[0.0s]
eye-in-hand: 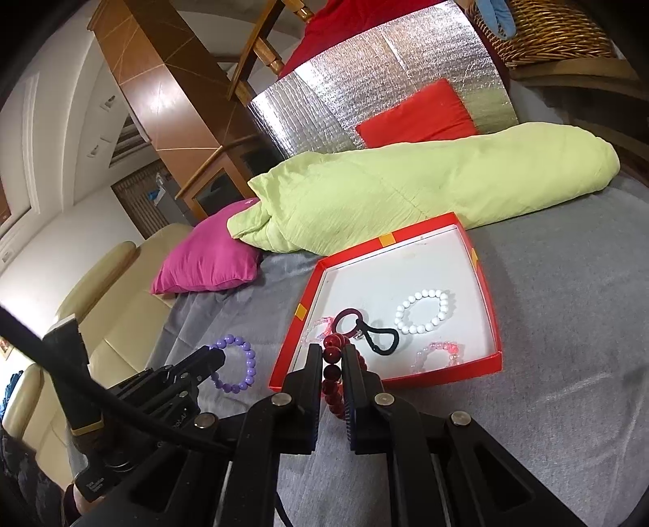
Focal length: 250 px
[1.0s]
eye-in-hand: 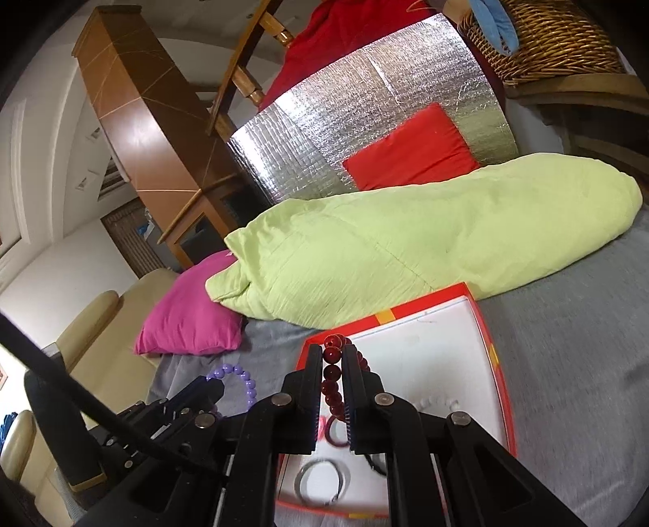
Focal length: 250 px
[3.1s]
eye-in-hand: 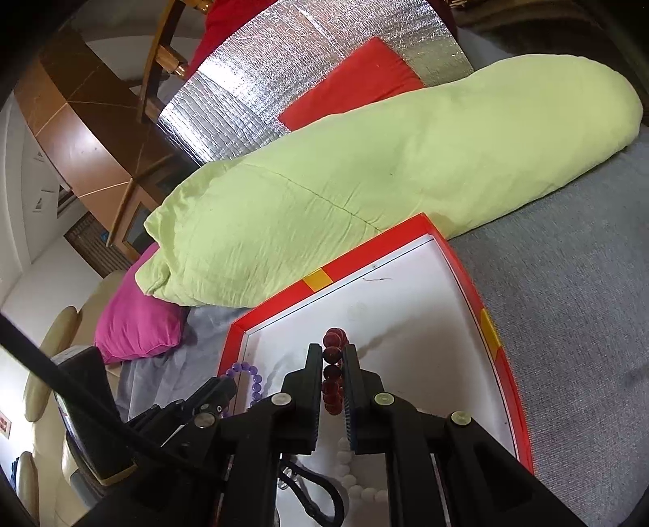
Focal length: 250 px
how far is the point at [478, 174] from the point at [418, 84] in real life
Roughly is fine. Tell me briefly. My estimate is 21 inches.
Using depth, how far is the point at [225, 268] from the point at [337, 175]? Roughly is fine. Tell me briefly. About 7 inches apart.
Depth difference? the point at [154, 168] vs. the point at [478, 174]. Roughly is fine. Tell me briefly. 20 inches behind.
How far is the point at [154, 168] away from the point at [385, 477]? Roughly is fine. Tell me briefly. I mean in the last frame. Roughly 40 inches.
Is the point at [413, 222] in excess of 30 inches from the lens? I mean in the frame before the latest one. no
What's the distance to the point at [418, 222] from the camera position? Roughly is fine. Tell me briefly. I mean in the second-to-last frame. It's roughly 13 inches from the lens.
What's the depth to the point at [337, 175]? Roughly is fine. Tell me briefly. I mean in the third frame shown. I'd estimate 9 inches.
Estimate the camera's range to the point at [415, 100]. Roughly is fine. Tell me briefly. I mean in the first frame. 26 inches from the camera.
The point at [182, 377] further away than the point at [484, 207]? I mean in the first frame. no
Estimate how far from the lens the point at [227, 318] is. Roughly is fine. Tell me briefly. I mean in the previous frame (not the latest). Depth: 22 inches.
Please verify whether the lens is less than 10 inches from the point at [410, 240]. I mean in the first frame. no
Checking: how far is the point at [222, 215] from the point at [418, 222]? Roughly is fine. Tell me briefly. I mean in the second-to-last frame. They're about 31 inches apart.
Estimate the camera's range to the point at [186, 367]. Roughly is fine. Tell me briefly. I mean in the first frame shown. 7 inches or so.
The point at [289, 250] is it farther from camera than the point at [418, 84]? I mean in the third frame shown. no
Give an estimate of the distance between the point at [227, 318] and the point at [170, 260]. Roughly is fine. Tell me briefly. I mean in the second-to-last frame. I get 162 inches.
